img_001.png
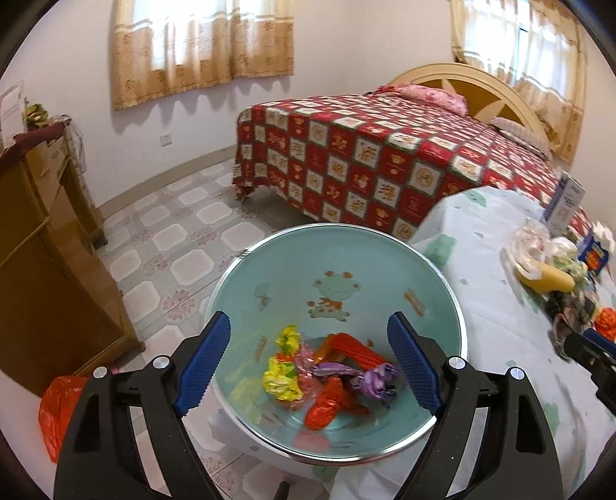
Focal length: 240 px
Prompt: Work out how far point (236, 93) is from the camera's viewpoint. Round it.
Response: The camera is 1.54 m from point (236, 93).

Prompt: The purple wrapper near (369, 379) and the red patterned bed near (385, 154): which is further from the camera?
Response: I think the red patterned bed.

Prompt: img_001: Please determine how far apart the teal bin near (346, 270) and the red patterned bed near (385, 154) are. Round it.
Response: Straight line: 0.48 m.

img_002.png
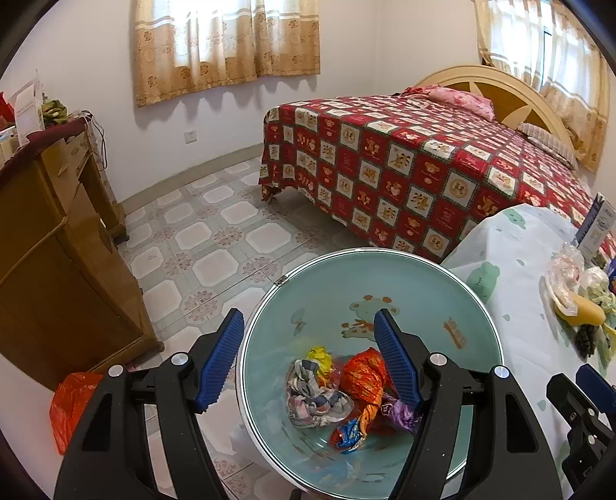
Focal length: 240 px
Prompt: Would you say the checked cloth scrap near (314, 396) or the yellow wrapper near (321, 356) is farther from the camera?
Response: That's the yellow wrapper.

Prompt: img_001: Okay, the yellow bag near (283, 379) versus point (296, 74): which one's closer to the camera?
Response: Going with the yellow bag near (283, 379).

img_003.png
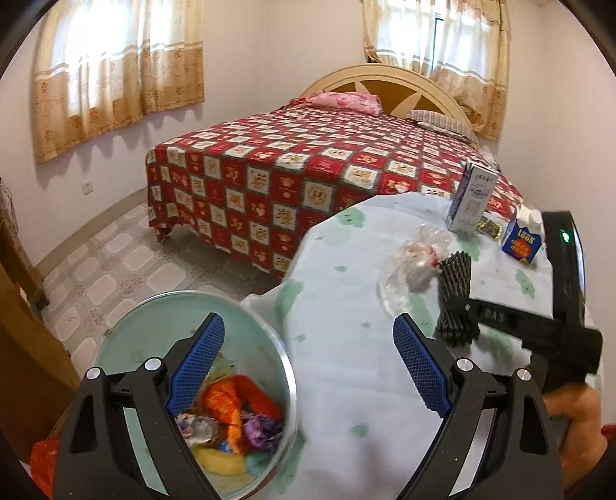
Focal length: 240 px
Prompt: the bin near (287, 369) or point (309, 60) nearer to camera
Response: That's the bin near (287, 369).

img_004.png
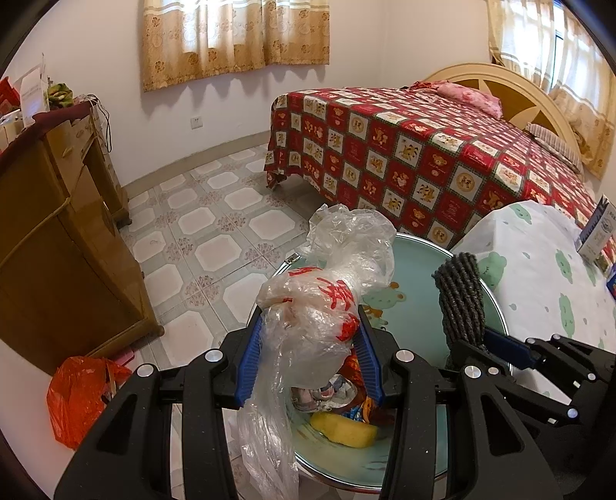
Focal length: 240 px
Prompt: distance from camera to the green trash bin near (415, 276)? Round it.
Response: About 0.24 m from the camera.

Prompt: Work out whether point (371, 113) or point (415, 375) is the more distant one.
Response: Probably point (371, 113).

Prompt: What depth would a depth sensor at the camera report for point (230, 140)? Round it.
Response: 1.66 m.

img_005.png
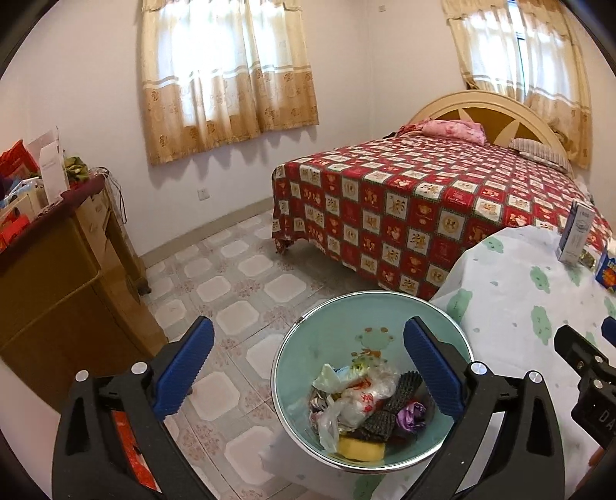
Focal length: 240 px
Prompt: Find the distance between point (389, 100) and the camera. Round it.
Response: Estimated at 2.25 m.

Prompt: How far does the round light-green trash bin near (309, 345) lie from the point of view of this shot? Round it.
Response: 0.29 m or so.

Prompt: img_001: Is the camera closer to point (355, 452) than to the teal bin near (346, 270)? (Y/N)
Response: Y.

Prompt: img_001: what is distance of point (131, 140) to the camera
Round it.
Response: It's 1.14 m away.

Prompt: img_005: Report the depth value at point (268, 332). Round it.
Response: Maybe 0.99 m.

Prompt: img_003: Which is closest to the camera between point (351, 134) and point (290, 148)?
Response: Looks like point (290, 148).

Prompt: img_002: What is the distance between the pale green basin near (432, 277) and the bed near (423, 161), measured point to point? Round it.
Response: Best guess: 0.48 m.

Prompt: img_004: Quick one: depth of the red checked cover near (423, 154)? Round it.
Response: Estimated at 0.56 m.

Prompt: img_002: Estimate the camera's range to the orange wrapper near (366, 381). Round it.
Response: Approximately 0.26 m.

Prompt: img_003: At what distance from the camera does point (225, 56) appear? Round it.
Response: The camera is 1.64 m from point (225, 56).

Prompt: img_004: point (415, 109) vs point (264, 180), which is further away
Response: Point (264, 180) sits farther back.

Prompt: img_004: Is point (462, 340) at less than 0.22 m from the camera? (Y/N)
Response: Y.

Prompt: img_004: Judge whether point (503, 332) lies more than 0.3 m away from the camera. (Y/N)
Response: N.

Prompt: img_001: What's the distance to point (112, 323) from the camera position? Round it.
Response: Estimated at 0.53 m.

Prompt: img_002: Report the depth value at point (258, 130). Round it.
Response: It's roughly 1.76 m from the lens.

